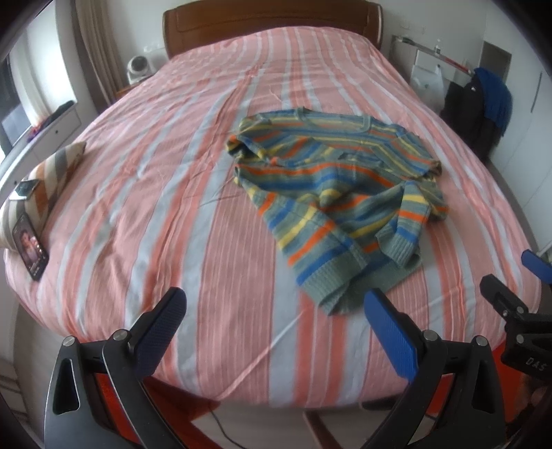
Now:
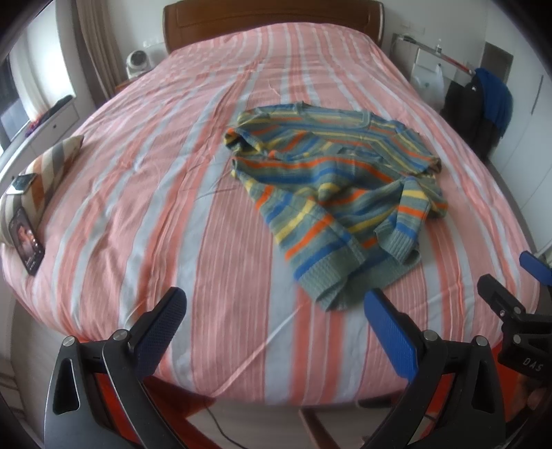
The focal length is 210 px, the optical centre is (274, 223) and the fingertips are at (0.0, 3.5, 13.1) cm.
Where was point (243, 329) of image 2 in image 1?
[248, 334]
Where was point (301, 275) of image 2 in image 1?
[303, 280]
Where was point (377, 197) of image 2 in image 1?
[378, 202]
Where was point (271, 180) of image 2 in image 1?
[273, 186]
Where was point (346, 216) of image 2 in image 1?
[348, 222]
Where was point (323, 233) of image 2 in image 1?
[325, 239]
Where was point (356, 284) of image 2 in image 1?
[358, 288]
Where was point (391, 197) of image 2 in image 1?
[392, 202]
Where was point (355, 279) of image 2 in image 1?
[357, 283]
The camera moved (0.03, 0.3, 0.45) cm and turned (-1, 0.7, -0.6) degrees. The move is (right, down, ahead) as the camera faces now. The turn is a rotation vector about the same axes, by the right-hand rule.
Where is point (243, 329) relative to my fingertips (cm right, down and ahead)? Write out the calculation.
Same point in image 1: (248, 334)
Lens distortion: too large to triangulate
Depth by eye ~ 19.0 cm
Right of the camera ~ -3.1 cm
Down from the camera ~ 10.6 cm
From the fingertips = (right, down, depth) - fingertips = (-3.1, 10.6, 19.0) - (0.0, 3.5, 13.1) = (-3.1, 7.1, 5.9) cm
Between the fingers? no
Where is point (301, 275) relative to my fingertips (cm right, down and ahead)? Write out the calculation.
Same point in image 1: (303, 280)
Lens distortion: small
Without the rotation = (303, 280) rotated by (1, -0.7, 0.6) degrees = (300, 276)
Shift in x = 300 - 301 = -1 px, too small to triangulate
Depth by eye ~ 19.9 cm
Right of the camera = (x - centre x) * depth / focal length = (301 - 274) * 19.9 / 210 = 2.6 cm
Down from the camera = (y - centre y) * depth / focal length = (275 - 223) * 19.9 / 210 = 4.9 cm
From the fingertips = (right, down, depth) - fingertips = (2.6, 4.9, 19.9) - (0.0, 3.5, 13.1) = (2.6, 1.4, 6.8) cm
Between the fingers? no
